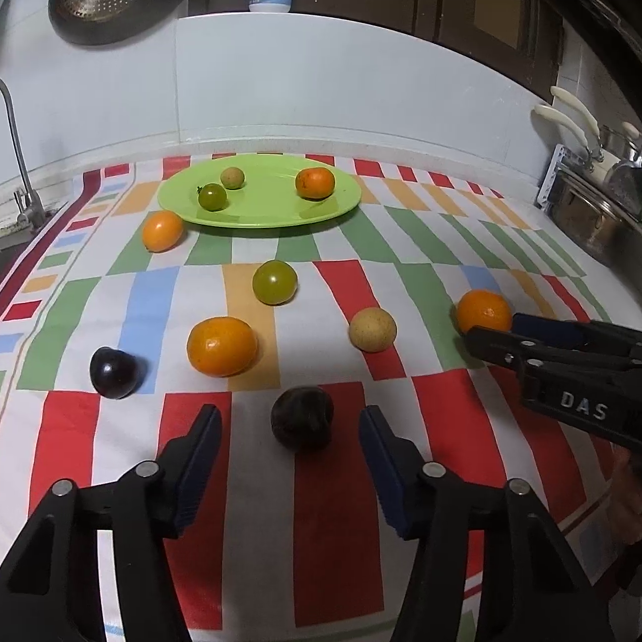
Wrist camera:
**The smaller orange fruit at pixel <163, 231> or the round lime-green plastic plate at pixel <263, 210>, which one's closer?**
smaller orange fruit

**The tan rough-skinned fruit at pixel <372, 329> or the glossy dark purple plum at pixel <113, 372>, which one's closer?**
glossy dark purple plum

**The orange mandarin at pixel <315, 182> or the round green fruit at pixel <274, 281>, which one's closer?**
round green fruit

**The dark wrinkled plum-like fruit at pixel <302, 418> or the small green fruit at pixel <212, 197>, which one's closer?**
dark wrinkled plum-like fruit

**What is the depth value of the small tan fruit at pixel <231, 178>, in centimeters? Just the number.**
30.0

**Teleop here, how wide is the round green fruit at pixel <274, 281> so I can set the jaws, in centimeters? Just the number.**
2.9

